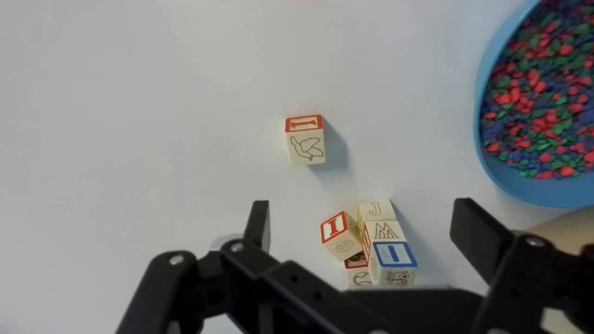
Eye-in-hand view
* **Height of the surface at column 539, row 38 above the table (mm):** 47
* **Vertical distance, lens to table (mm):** 263
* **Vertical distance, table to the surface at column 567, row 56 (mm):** 36
